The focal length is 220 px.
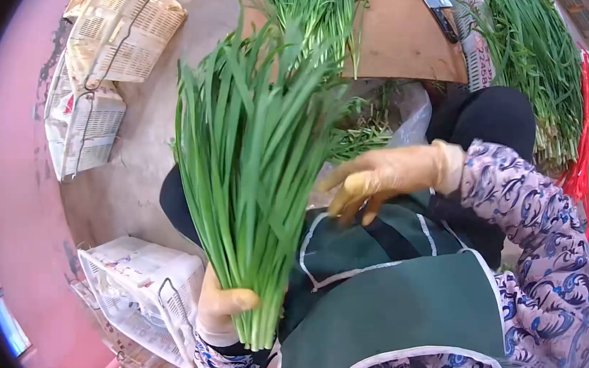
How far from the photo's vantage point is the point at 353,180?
0.19m

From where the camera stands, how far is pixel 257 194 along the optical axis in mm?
190

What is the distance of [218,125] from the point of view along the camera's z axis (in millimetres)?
210

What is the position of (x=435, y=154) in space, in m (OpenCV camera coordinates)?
(0.147, -0.031, 0.200)

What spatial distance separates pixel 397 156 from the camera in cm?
21.7

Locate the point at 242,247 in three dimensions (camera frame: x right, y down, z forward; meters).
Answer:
(-0.047, 0.057, 0.191)

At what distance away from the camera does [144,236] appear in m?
0.90

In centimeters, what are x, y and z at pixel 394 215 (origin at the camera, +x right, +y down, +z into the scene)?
(15.5, 5.0, 32.0)

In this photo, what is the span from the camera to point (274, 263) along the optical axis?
0.20 meters

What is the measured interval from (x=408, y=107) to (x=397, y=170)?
0.47 m

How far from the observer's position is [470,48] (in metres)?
0.35

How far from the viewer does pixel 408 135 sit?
0.47 meters

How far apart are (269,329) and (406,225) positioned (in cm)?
23.8

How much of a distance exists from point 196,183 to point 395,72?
471 mm

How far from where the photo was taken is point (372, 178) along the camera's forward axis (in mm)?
198
